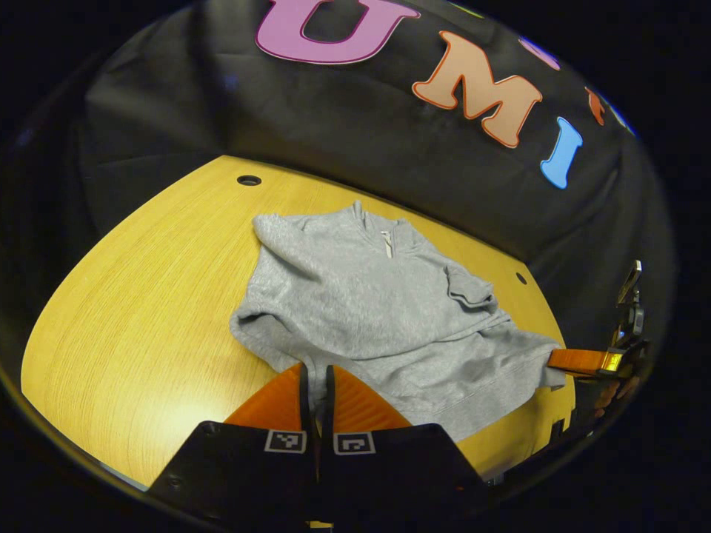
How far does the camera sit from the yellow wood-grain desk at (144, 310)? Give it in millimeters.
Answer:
175 millimeters.
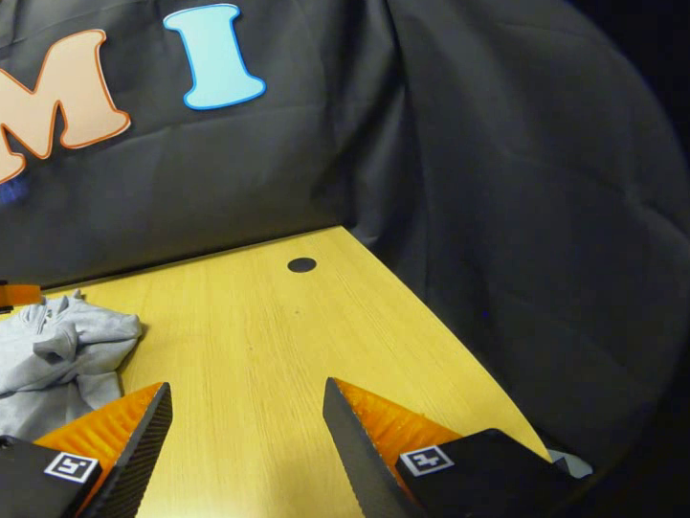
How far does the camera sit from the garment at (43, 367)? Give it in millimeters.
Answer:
257 millimeters.
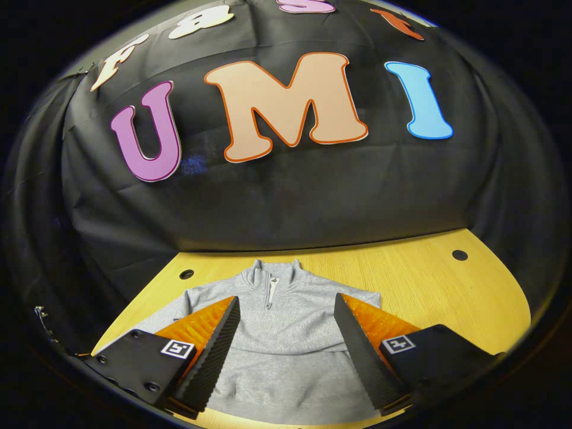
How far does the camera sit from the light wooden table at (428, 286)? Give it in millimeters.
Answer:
334 millimeters.
